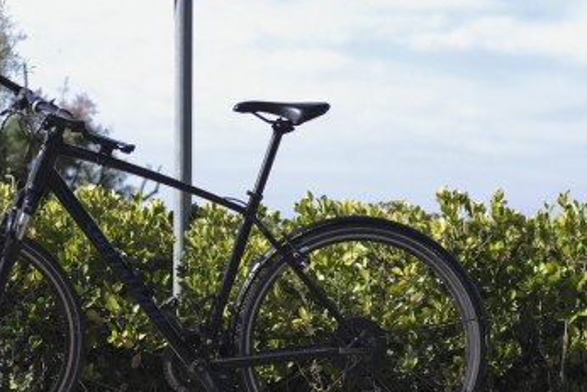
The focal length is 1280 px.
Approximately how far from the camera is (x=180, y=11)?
21.2ft

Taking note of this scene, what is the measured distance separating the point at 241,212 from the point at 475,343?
43.2 inches

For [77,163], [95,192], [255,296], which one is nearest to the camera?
[255,296]

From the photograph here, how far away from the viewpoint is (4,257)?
5.07 meters

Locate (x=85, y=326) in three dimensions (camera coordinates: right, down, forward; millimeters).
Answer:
(-868, 547, 5304)

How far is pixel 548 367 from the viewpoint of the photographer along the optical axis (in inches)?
246

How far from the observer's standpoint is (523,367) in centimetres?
629

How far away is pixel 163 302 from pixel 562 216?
2.12 meters

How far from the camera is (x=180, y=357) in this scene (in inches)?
206

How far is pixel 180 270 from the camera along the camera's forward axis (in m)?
6.07

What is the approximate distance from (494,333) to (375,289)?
0.67 metres

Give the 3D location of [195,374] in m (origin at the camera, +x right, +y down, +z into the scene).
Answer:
(-0.40, 0.72, 5.18)

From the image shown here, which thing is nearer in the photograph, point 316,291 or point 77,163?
point 316,291

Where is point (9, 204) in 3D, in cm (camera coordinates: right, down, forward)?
(-132, 4, 589)

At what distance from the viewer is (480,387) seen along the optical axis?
5546mm

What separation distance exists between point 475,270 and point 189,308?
1.53m

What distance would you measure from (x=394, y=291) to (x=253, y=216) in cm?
89

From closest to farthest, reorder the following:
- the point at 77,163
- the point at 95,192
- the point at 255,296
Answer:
the point at 255,296 → the point at 95,192 → the point at 77,163

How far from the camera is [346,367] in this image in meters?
5.37

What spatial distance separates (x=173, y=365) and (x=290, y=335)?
28.5 inches

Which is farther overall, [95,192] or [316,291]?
[95,192]

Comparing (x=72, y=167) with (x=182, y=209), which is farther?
(x=72, y=167)

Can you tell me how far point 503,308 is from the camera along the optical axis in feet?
20.2
